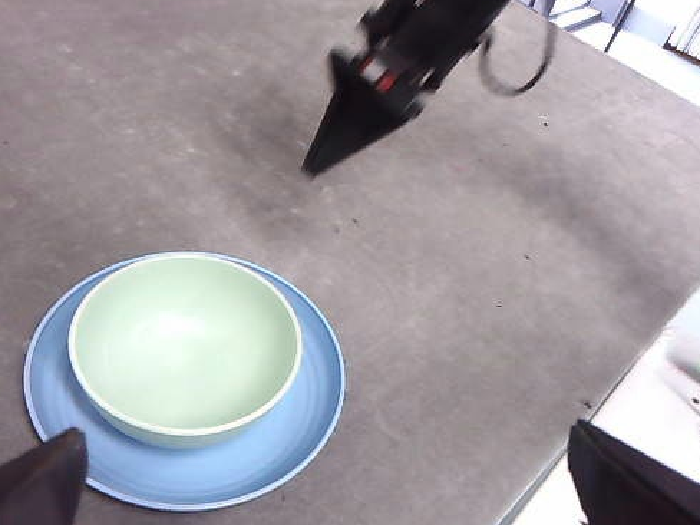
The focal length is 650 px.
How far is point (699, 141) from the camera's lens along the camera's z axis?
2.871ft

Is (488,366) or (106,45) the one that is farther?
(106,45)

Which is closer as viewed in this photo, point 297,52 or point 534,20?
point 297,52

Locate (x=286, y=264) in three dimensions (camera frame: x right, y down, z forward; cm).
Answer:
(-5.3, 0.2, 53.6)

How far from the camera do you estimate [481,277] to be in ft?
1.91

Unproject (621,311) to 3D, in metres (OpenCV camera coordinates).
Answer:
(0.243, 0.045, 0.592)

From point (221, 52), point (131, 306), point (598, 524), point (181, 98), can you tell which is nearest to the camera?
point (598, 524)

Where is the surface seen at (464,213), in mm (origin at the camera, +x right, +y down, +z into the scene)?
(112, -48, 644)

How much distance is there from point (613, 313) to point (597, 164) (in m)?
0.25

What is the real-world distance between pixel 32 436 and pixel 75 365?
5.7 cm

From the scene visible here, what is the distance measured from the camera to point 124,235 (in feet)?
1.70

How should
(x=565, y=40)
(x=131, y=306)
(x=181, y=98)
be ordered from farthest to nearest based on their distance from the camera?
(x=565, y=40), (x=181, y=98), (x=131, y=306)

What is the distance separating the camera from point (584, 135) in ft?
2.68

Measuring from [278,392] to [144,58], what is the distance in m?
0.47

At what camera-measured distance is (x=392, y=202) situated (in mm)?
629

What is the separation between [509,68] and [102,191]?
591 millimetres

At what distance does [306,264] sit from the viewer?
541 mm

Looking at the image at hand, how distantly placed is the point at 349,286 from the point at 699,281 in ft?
1.19

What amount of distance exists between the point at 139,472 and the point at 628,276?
0.48 metres

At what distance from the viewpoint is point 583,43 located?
102.2 cm

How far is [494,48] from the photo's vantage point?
3.081ft

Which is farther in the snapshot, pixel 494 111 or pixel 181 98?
pixel 494 111

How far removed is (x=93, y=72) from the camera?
0.67 m
